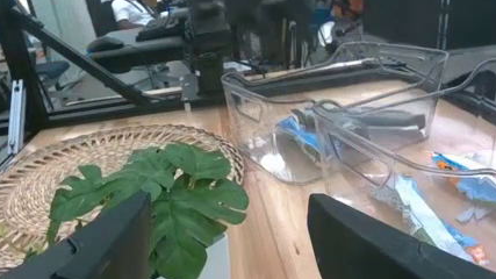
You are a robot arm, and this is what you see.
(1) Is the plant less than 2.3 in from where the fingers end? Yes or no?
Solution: no
